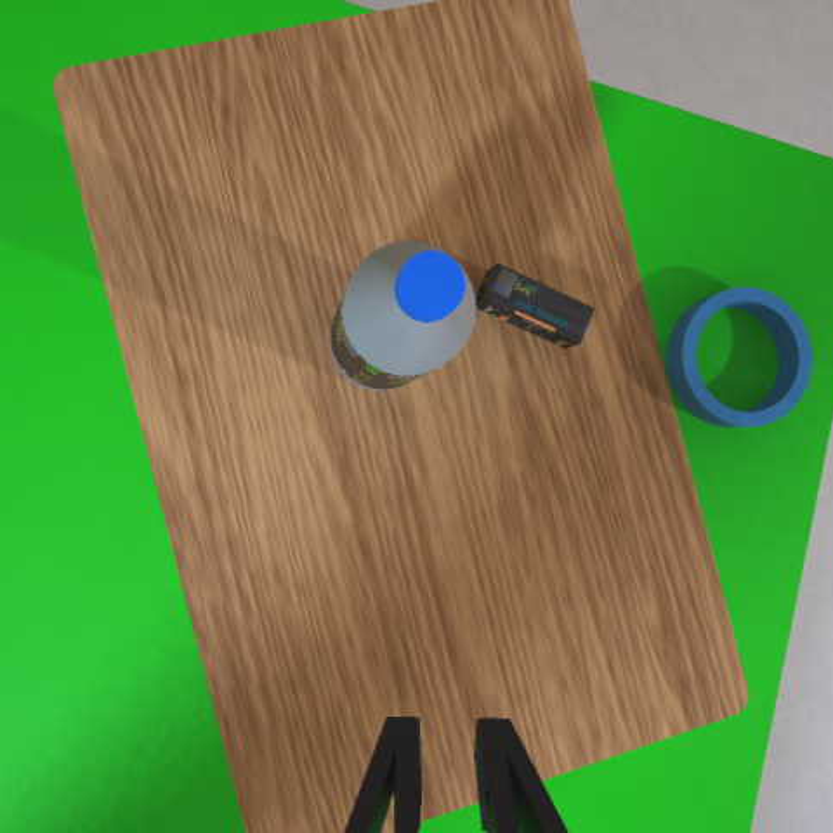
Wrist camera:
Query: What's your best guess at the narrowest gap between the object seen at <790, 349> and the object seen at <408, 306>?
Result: 6.6 inches
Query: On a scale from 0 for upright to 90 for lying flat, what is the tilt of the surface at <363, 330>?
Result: 28 degrees
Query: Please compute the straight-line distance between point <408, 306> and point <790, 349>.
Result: 13.5 inches
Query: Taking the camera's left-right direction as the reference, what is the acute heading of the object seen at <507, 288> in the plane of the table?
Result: 23 degrees
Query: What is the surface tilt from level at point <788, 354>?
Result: 90 degrees
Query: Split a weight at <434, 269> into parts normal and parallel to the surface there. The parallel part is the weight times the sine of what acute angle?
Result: 0 degrees
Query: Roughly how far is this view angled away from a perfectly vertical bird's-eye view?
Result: 10 degrees
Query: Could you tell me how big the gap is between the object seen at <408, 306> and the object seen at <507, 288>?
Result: 1.3 inches
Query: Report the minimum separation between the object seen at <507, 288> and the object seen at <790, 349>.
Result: 2.7 inches
